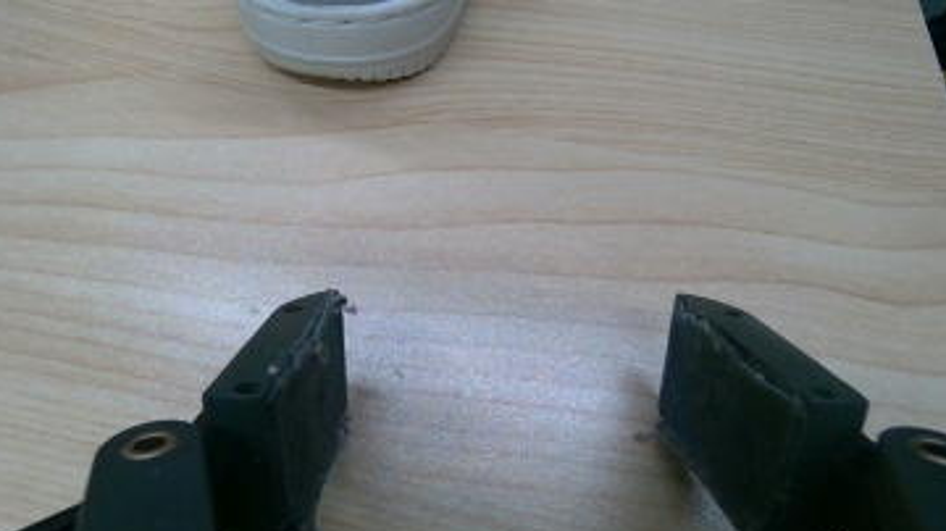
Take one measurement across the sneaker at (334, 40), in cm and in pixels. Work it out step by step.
Actual span ≈ 4.9 cm
Endpoints: (253, 40), (448, 40)
Span in pixels = 448 - 253 = 195 px
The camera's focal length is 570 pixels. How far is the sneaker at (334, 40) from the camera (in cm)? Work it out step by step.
Distance = focal length · actual span / span in pixels = 570 · 4.9 / 195 = 14.3 cm
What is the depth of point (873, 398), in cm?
11.0
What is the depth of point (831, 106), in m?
0.149
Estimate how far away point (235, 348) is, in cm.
11.3
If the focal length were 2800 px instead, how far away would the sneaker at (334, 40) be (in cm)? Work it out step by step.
Distance = focal length · actual span / span in pixels = 2800 · 4.9 / 195 = 70.4 cm
